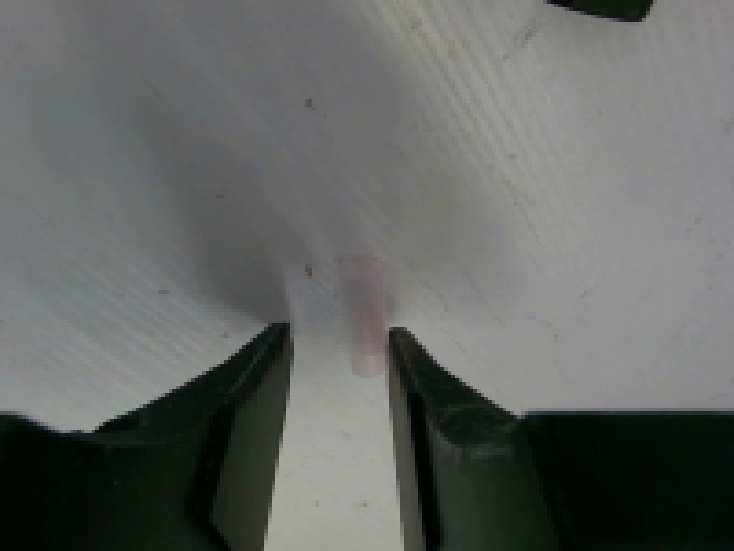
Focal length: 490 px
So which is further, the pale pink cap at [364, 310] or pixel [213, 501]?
It would be the pale pink cap at [364, 310].

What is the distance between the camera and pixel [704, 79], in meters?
About 0.122 meters.

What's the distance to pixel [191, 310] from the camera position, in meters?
About 0.147 meters.

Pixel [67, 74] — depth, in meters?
I'd say 0.107 meters.

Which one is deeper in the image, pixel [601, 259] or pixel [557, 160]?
Pixel [601, 259] is more distant.

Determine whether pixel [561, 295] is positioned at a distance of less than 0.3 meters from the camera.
yes

